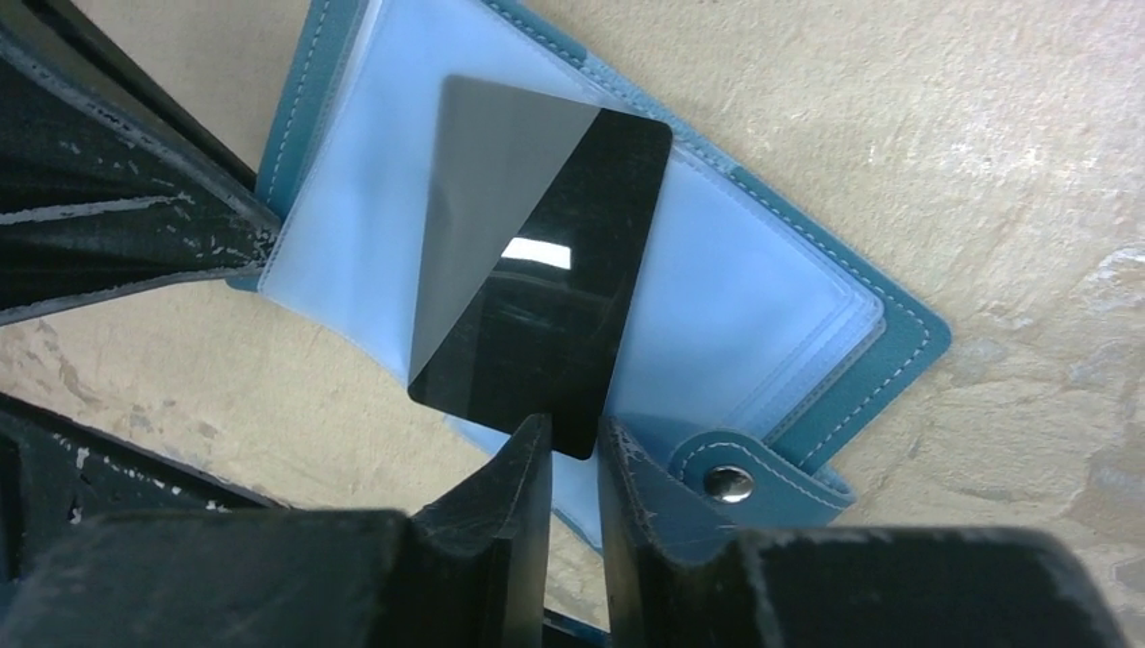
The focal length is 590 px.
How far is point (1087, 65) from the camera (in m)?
0.11
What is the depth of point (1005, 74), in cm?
11.2
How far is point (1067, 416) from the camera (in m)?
0.12
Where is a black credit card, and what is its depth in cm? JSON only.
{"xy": [550, 162], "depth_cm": 13.4}
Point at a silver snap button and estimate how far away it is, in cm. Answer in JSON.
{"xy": [729, 485], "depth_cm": 12.9}
